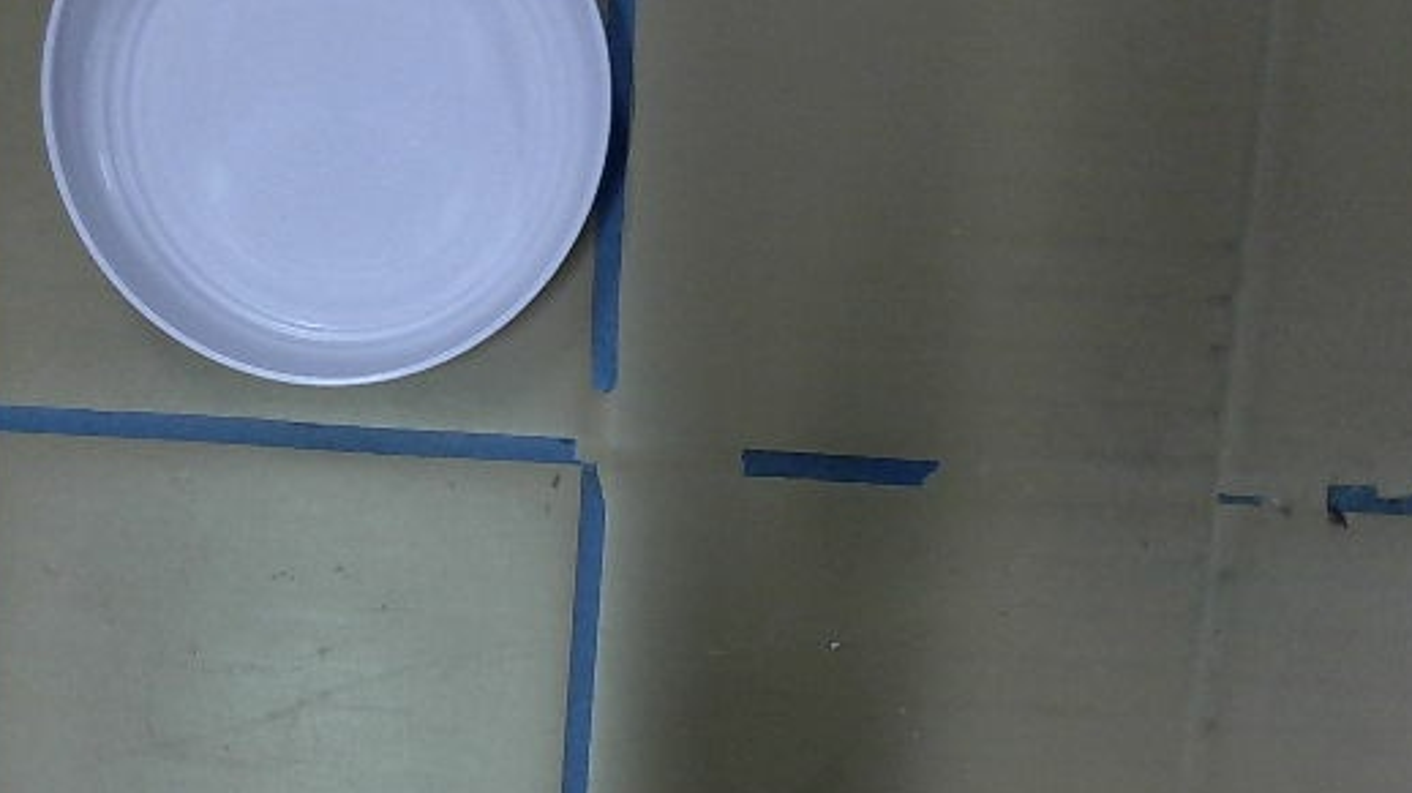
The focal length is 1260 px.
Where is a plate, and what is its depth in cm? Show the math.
Pixel: (328, 83)
Endpoints: (44, 125), (609, 125)
Apparent span = 609 - 44 = 565 px
Real span: about 19.9 cm
Depth = focal length * real span / apparent span = 1260 * 19.9 / 565 = 44.4 cm
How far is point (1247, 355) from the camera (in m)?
0.475
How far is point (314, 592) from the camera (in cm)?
48.7
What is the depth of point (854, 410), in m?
0.478
